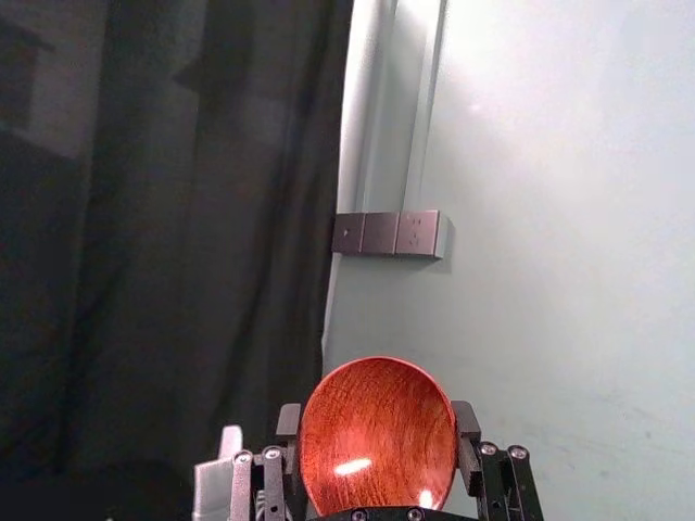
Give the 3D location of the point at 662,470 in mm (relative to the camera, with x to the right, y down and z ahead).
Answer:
(417, 276, 560)

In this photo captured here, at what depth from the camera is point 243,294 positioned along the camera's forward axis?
35.13 inches

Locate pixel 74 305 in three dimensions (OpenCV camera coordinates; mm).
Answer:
(-457, 74, 712)

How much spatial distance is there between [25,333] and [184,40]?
586 mm

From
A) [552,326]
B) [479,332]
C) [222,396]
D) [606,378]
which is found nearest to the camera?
[606,378]

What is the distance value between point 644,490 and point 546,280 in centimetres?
31.0

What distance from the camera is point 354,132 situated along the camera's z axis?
3.292 ft

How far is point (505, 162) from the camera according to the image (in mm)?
757

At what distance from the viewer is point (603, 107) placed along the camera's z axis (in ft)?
2.182

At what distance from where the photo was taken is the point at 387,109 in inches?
37.58

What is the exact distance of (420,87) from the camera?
901 millimetres

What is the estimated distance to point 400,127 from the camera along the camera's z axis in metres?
0.922

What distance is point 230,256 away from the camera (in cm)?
87.6

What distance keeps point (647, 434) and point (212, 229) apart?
0.793 m

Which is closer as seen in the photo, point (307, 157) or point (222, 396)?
point (222, 396)

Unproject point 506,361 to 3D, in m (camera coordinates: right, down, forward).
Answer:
(0.266, 0.167, 0.708)

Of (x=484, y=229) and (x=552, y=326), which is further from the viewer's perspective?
(x=484, y=229)

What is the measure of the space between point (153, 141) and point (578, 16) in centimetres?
77.2

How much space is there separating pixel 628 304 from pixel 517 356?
0.180 meters

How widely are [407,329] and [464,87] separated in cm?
48.7

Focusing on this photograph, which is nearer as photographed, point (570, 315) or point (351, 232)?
point (570, 315)

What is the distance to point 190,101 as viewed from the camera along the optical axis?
824 millimetres

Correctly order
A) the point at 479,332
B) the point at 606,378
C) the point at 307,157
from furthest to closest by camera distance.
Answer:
the point at 307,157 > the point at 479,332 > the point at 606,378
